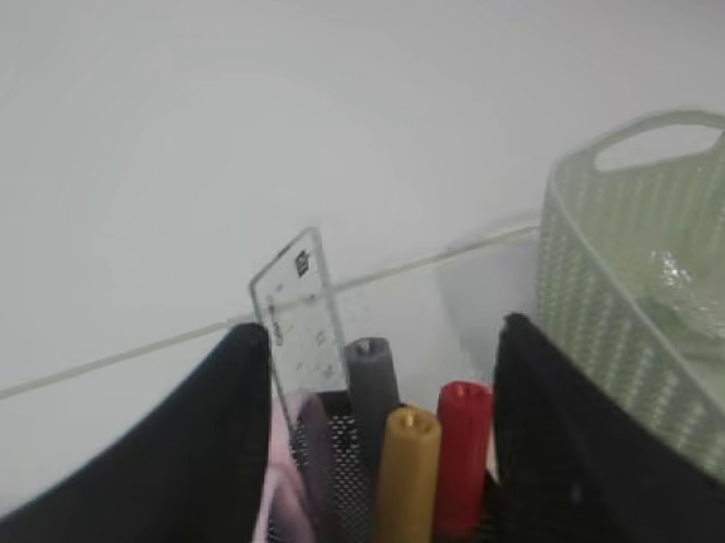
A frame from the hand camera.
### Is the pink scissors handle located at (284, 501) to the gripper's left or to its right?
Hmm, left.

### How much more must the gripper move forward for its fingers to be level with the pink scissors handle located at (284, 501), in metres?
0.024 metres.

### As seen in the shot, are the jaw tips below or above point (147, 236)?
In the shot, the jaw tips are below point (147, 236).

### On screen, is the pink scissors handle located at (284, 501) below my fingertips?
Yes.

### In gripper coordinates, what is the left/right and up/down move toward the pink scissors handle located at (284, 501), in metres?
The gripper should go 0.021 metres left and 0.050 metres down.

